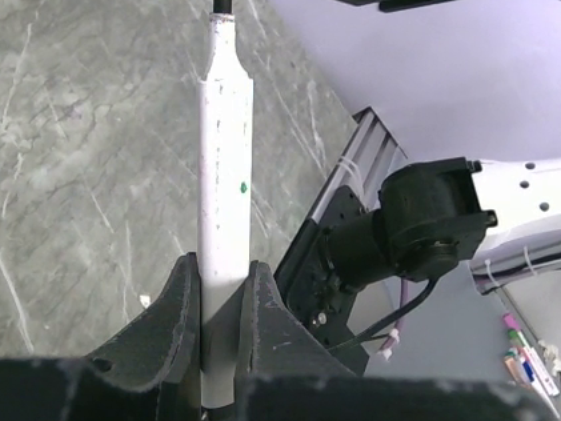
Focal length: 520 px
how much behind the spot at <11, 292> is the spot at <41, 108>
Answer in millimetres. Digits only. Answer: 59
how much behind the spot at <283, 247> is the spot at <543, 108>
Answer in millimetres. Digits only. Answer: 188
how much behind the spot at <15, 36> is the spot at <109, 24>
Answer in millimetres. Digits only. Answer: 73
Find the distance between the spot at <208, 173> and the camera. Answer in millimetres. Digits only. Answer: 113
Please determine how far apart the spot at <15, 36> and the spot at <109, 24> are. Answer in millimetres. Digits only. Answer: 90
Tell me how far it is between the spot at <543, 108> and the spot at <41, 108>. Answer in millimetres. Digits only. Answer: 582
